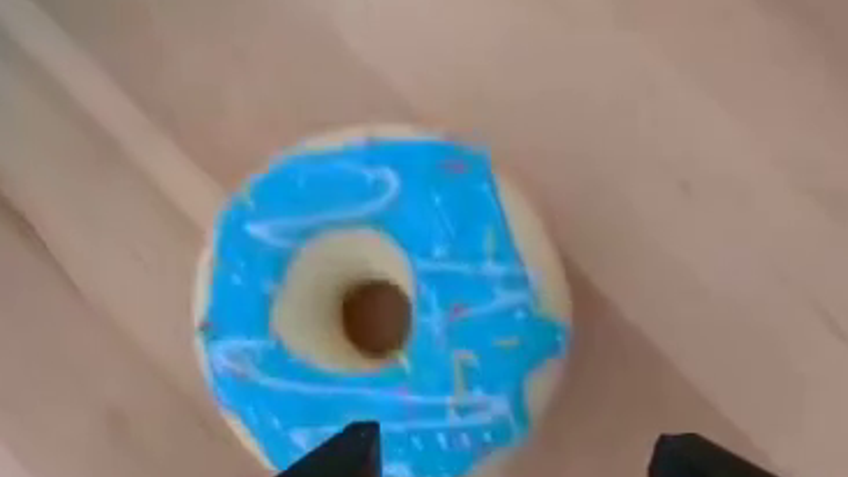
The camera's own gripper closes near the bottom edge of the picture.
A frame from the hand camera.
The fingertips would draw even with the blue donut located at <381, 311> after a forward move of 0.061 m.
Taken left-right from the claw, the blue donut located at <381, 311> is located 0.026 m to the left.
